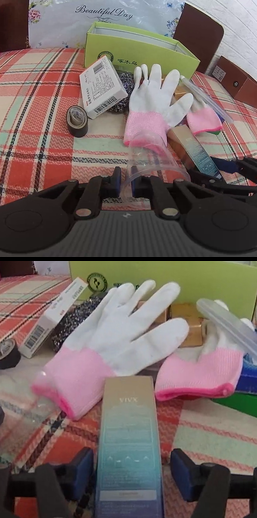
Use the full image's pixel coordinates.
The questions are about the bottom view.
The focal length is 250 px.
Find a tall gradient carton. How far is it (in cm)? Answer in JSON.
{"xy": [129, 443], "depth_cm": 14.0}
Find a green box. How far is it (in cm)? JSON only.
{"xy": [164, 266], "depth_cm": 29.0}
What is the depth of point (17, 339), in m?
0.300
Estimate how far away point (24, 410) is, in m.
0.205
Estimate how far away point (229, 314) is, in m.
0.222
